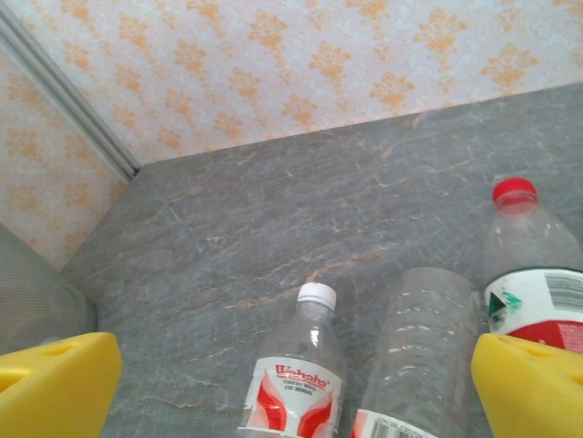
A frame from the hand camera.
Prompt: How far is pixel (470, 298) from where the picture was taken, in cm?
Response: 23.9 centimetres

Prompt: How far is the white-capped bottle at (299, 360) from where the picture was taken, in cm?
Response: 24.1 centimetres

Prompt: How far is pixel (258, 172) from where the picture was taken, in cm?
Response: 54.8 centimetres

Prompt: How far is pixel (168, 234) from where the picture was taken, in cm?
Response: 52.5 centimetres

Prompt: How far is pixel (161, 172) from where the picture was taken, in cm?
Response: 68.1 centimetres

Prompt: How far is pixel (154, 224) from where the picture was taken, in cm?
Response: 56.1 centimetres

